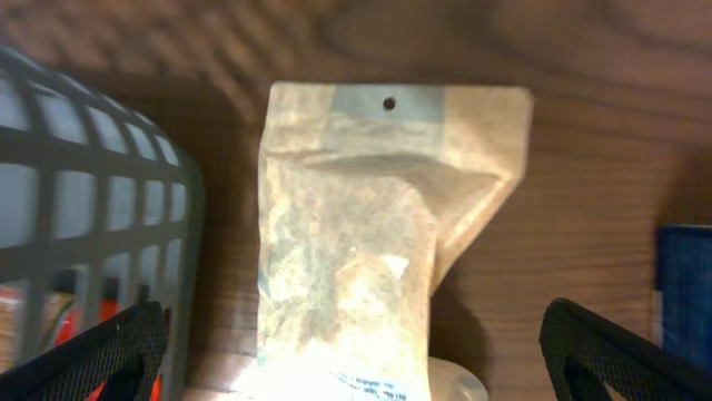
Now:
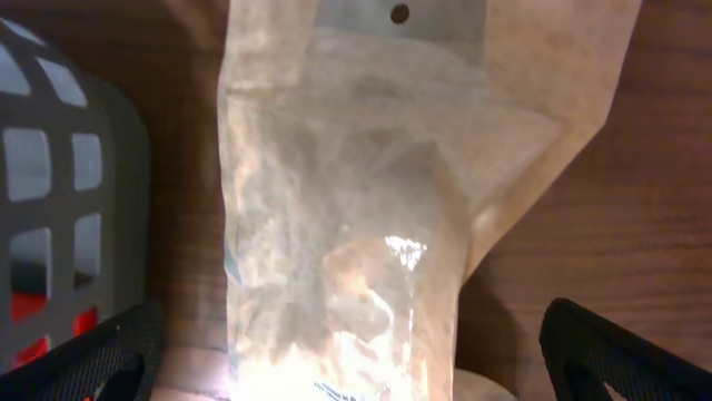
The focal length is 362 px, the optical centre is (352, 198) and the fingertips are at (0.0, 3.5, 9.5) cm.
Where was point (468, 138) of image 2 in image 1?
[435, 187]
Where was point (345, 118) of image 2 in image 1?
[352, 173]
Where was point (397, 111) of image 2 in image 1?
[388, 169]
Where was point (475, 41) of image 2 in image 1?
[439, 124]
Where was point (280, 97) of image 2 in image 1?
[306, 158]
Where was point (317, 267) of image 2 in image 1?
[331, 279]
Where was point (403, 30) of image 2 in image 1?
[391, 115]
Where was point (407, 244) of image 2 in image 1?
[396, 259]
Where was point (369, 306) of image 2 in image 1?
[370, 306]
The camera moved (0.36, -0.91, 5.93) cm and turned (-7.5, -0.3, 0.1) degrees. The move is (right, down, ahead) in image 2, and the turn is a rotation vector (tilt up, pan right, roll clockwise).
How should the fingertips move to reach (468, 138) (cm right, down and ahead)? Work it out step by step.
Same point in image 1: (435, 187)
Lens distortion: small
Corrected for the turn = (435, 187) rotated by (7.5, 0.3, -0.1) degrees = (438, 139)
Disparity in x = 438 - 468 = -30 px
Pixels from centre = 438 - 352 = 86 px
Depth = (focal length * move right - pixels from centre * move ahead) / disparity = (362 * 0.36 - 86 * 5.93) / (-30) = (130.32 - 509.98) / (-30) = -379.66 / (-30) = 12.7 cm
Right of the camera = (x - centre x) * depth / focal length = (468 - 352) * 12.7 / 362 = 4.1 cm
Down from the camera = (y - centre y) * depth / focal length = (138 - 198) * 12.7 / 362 = -2.1 cm
From the fingertips = (right, down, depth) - fingertips = (4.1, -2.1, 12.7) - (0.0, 3.5, 9.5) = (4.1, -5.6, 3.2) cm
Between the fingers? no
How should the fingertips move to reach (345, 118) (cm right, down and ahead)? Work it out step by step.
Same point in image 1: (352, 173)
Lens distortion: small
Corrected for the turn = (352, 173) rotated by (7.5, 0.3, -0.1) degrees = (354, 125)
Disparity in x = 354 - 345 = 9 px, too small to triangulate
Depth: about 14.4 cm
Right of the camera = (x - centre x) * depth / focal length = (345 - 352) * 14.4 / 362 = -0.3 cm
Down from the camera = (y - centre y) * depth / focal length = (118 - 198) * 14.4 / 362 = -3.2 cm
From the fingertips = (right, down, depth) - fingertips = (-0.3, -3.2, 14.4) - (0.0, 3.5, 9.5) = (-0.3, -6.7, 4.9) cm
Between the fingers? no
